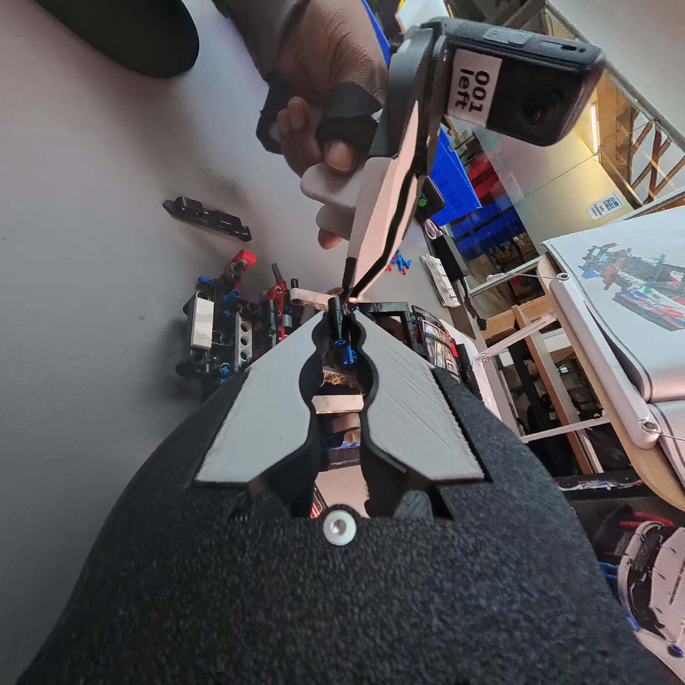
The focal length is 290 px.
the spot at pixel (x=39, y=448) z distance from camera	97 millimetres
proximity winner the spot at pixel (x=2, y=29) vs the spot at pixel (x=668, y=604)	the spot at pixel (x=2, y=29)
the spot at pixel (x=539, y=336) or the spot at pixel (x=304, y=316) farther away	the spot at pixel (x=539, y=336)
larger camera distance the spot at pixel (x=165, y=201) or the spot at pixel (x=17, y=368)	the spot at pixel (x=165, y=201)
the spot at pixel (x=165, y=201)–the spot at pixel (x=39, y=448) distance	138 millimetres
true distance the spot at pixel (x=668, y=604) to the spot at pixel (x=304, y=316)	571 millimetres
